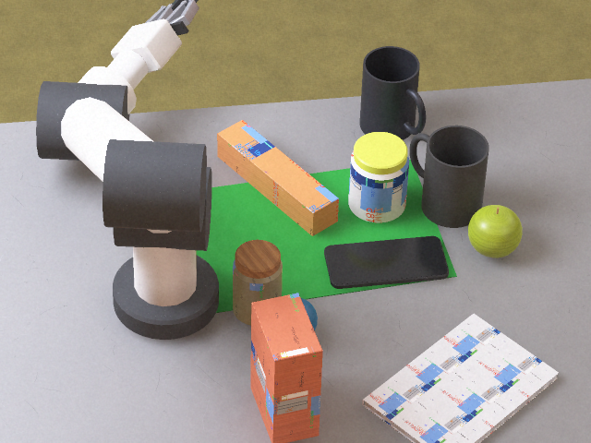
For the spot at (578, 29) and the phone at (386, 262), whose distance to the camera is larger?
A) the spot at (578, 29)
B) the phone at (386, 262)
A
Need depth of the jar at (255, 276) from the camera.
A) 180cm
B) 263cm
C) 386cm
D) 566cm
B
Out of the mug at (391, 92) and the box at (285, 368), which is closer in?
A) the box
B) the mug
A
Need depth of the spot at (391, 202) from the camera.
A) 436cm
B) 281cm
B
